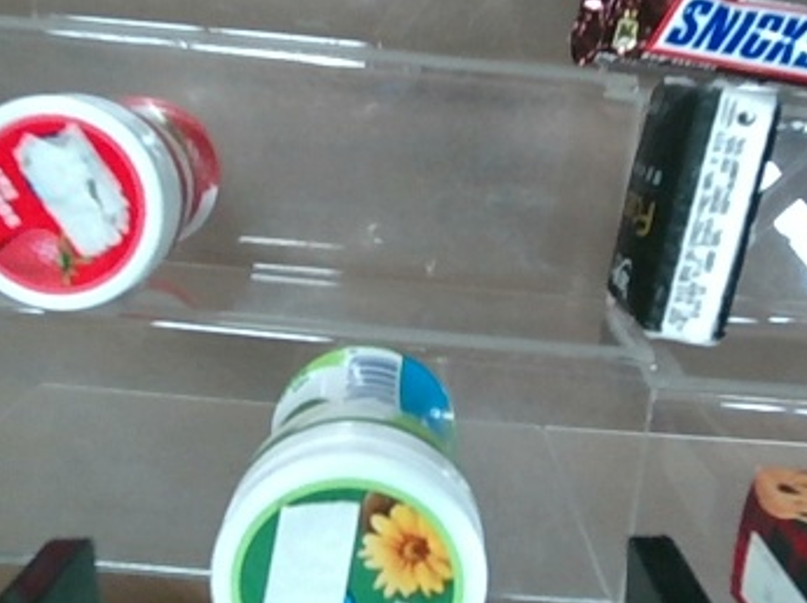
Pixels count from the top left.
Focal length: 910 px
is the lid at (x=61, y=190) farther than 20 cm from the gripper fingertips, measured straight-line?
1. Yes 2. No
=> 2
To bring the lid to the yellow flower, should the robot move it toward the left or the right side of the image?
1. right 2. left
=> 1
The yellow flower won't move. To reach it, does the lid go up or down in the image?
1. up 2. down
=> 2
